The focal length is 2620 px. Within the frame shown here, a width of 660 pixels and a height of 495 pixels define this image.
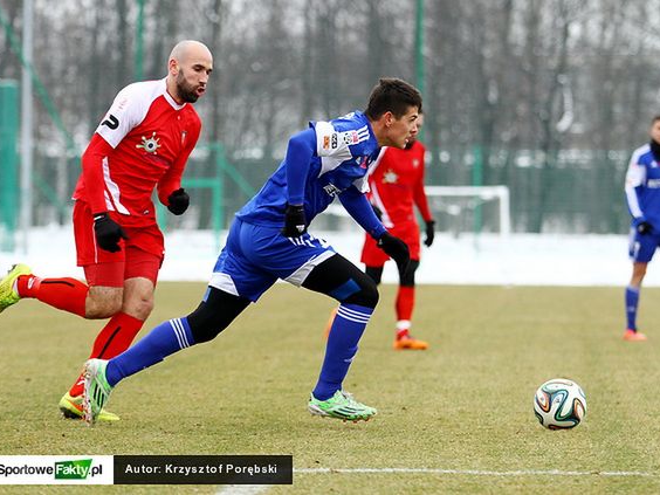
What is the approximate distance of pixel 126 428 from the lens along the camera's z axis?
1268 cm

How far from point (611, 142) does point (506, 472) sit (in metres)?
36.3

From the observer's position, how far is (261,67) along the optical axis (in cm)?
4713

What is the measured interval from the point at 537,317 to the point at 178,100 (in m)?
15.6

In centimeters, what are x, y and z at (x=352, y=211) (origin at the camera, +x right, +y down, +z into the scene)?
(12, -19, 1373)

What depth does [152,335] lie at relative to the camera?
506 inches

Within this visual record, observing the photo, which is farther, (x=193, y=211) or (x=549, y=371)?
(x=193, y=211)

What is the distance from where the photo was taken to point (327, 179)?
42.6 ft

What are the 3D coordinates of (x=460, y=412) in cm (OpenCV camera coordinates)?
(70, 89, 1414)

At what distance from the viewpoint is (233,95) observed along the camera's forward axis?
47009mm

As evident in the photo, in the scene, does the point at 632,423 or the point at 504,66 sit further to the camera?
the point at 504,66

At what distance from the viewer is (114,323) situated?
1388 cm

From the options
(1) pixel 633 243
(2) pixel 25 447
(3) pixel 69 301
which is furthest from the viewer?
(1) pixel 633 243

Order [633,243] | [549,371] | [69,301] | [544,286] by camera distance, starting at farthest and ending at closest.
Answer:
[544,286], [633,243], [549,371], [69,301]

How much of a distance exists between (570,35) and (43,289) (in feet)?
110

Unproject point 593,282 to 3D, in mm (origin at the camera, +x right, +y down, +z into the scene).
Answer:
(4382, 583, 43509)

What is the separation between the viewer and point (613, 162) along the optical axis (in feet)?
152

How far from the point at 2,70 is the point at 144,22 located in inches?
106

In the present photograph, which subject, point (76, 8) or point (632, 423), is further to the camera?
point (76, 8)

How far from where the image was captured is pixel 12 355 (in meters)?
20.1

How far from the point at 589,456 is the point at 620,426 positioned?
76.2 inches

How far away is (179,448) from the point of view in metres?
11.5

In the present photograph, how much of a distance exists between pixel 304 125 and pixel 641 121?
19.6ft
